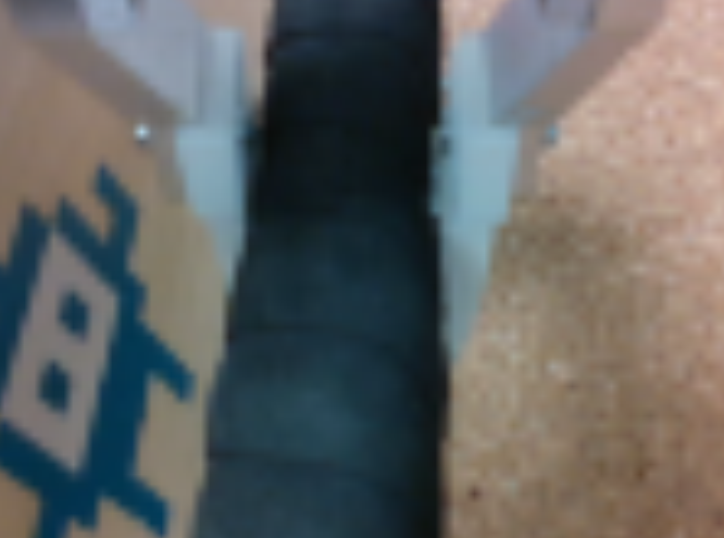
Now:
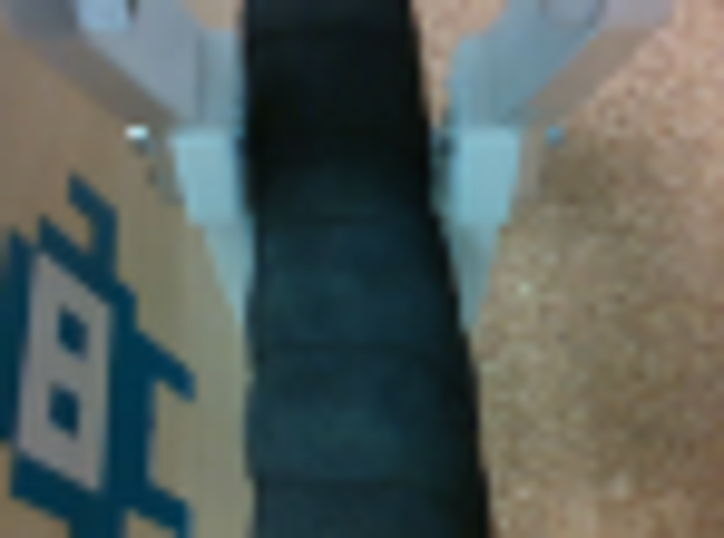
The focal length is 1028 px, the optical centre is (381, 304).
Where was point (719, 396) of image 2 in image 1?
out of view
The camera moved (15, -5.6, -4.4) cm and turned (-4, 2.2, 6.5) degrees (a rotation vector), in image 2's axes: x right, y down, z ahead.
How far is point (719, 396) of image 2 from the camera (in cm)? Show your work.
Same point in image 1: out of view, so can't triangulate
Estimated depth ≈ 27.8 cm
